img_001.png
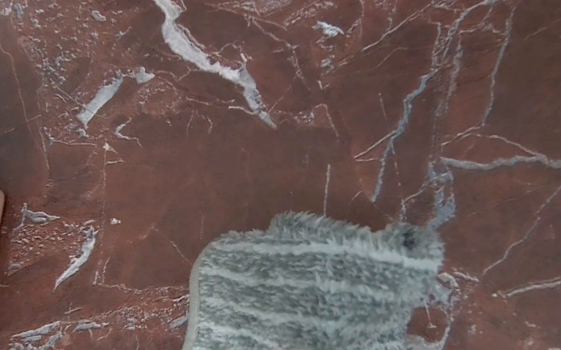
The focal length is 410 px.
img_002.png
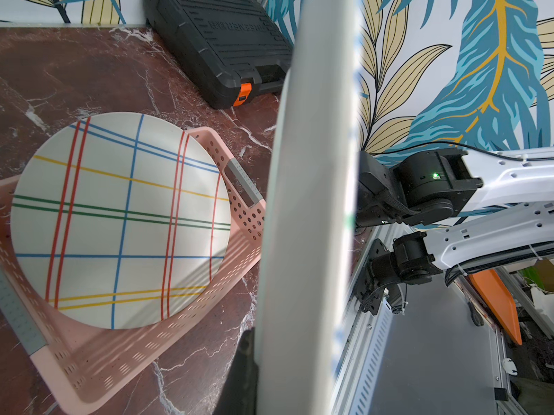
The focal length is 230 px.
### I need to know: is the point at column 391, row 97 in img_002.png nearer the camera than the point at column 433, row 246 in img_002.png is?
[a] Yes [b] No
[b]

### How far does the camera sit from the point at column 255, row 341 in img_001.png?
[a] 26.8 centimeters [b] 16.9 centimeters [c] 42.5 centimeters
[b]

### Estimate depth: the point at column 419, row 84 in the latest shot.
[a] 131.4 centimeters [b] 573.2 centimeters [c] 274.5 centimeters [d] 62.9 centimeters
[d]

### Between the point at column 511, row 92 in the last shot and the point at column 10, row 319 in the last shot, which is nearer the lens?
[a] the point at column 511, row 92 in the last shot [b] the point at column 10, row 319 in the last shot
[b]

